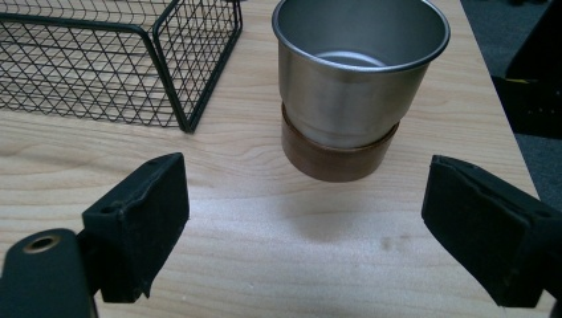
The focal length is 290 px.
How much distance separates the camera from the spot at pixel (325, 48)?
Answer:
It's about 0.177 metres away.
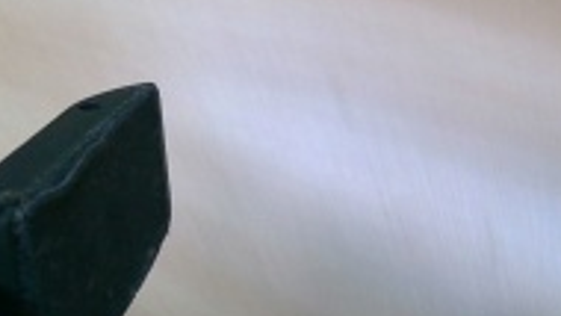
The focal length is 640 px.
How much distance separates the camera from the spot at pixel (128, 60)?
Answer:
It's about 0.162 metres away.
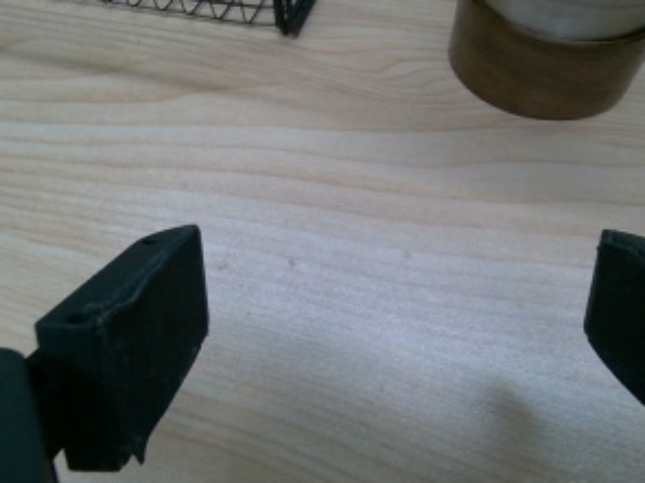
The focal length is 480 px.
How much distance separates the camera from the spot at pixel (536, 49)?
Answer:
It's about 0.142 metres away.
